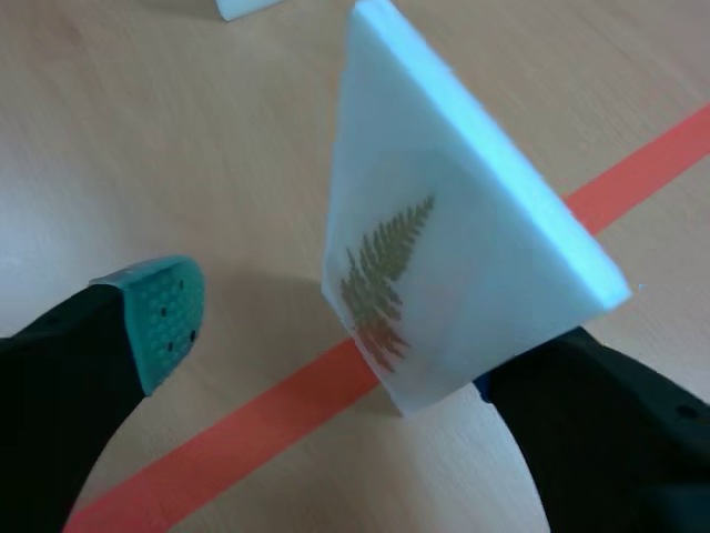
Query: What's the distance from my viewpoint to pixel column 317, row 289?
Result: 6.9 in
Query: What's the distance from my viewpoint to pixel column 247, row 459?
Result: 5.9 in
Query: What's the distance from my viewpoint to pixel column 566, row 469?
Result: 3.4 in
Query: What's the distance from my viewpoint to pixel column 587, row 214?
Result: 7.8 in
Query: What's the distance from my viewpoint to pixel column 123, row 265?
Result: 6.8 in
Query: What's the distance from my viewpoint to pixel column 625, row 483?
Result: 2.7 in
